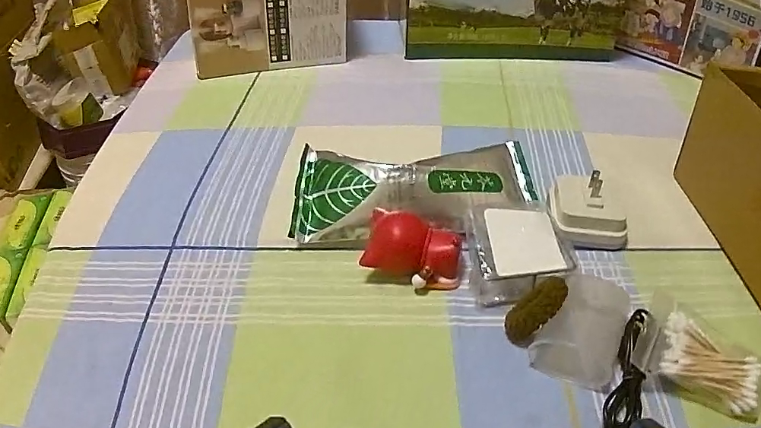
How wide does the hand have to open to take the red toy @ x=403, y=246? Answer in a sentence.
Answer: A gripper closing on the red toy @ x=403, y=246 needs an opening of about 4.0 cm.
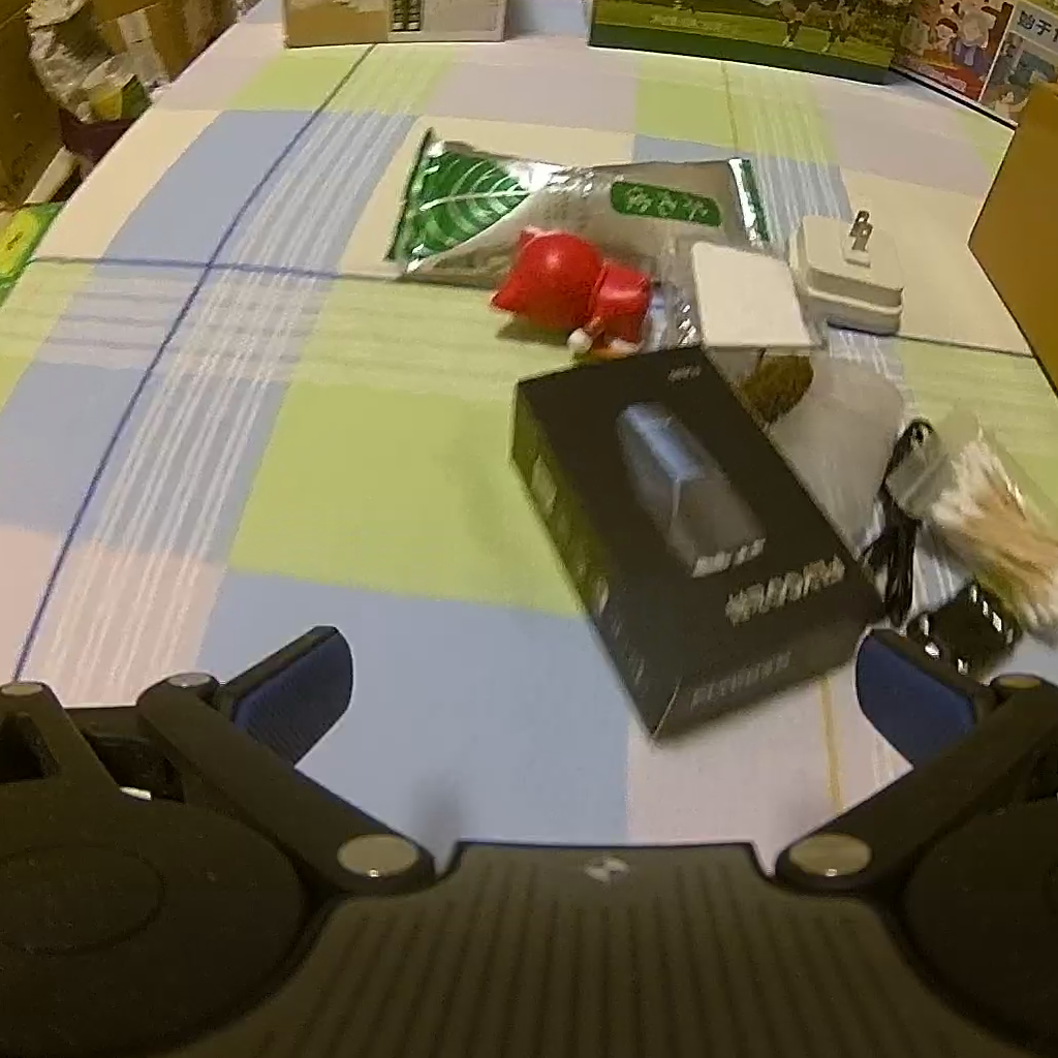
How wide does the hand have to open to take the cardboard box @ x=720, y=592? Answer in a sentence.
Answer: A gripper closing on the cardboard box @ x=720, y=592 needs an opening of about 8.3 cm.
